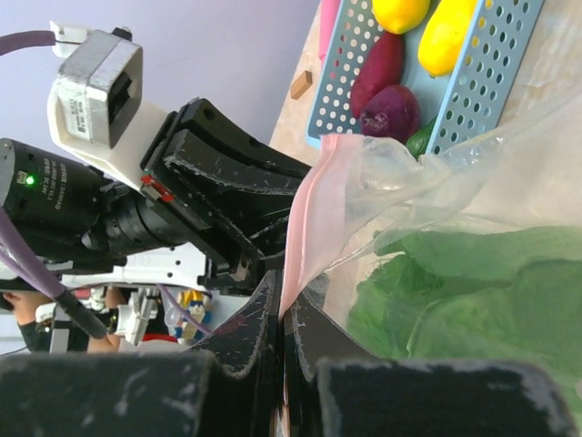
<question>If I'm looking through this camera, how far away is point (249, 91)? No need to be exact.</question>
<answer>77 cm</answer>
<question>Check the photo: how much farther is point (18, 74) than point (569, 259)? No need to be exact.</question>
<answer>35 cm</answer>
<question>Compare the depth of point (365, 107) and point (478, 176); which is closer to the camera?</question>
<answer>point (478, 176)</answer>
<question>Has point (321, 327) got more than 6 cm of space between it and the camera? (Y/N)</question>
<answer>Y</answer>
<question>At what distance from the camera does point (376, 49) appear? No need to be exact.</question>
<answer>46 cm</answer>
